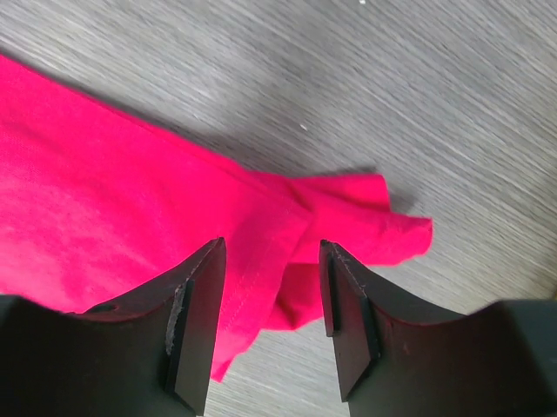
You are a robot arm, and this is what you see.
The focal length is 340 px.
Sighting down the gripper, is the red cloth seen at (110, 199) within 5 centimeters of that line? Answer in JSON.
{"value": false}
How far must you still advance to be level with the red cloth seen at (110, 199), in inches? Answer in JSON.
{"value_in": 1.0}
